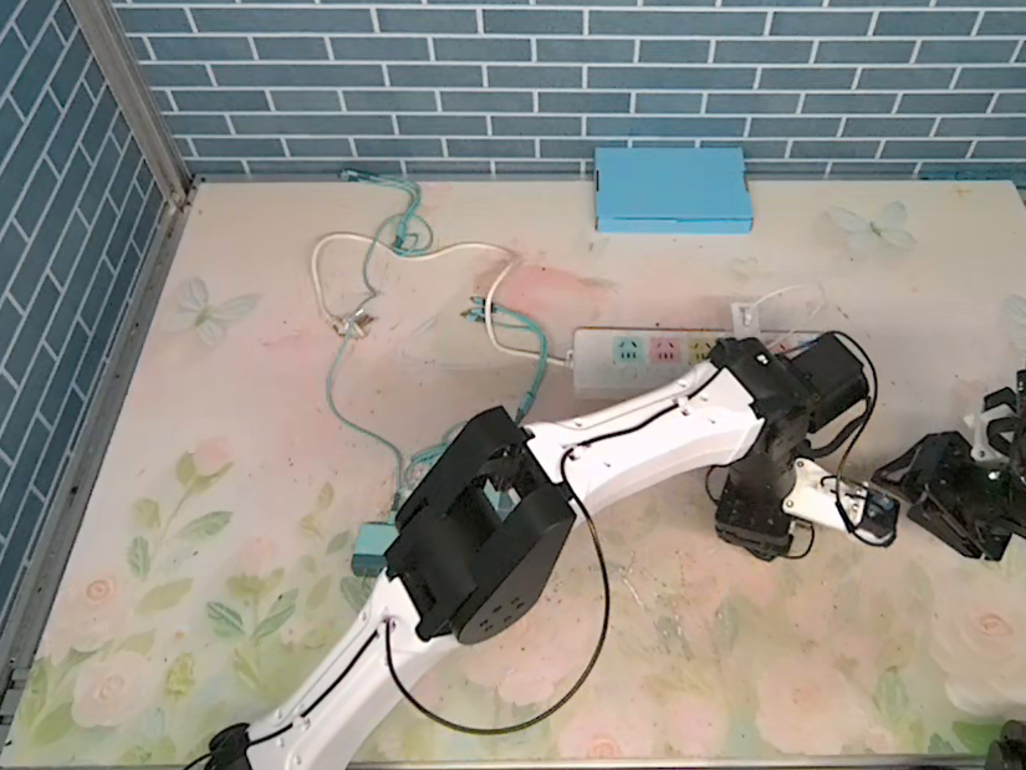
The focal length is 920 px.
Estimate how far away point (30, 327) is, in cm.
94.4
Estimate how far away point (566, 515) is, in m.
0.540
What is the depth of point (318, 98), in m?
1.177
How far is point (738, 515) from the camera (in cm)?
80.8
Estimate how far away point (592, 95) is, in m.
1.177
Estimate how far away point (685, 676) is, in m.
0.836
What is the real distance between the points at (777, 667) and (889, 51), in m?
0.723
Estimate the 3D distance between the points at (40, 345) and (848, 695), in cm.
88.0
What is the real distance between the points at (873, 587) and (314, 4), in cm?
87.6
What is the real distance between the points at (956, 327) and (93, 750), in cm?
99.1
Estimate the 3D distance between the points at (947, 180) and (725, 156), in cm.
32.0
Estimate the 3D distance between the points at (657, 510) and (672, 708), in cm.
18.7
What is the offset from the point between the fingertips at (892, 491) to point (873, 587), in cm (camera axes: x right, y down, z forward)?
-1.3, 9.7, 1.4
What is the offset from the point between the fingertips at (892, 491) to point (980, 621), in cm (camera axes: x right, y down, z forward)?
8.3, 12.2, -0.4
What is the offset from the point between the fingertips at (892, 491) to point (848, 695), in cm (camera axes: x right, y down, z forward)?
-5.6, 17.2, -5.0
